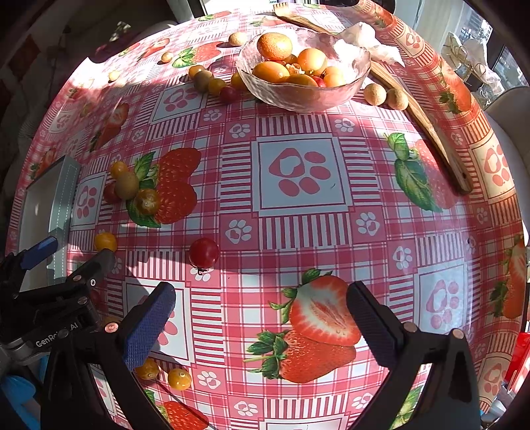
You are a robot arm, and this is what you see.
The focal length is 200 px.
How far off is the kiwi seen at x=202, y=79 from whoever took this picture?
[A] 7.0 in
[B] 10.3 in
[A]
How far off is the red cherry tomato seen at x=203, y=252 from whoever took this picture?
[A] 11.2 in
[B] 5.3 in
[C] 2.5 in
[B]
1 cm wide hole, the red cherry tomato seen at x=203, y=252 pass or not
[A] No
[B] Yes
[A]
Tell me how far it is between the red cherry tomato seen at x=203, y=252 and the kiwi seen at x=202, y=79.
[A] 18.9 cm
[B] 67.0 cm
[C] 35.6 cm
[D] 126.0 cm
[A]
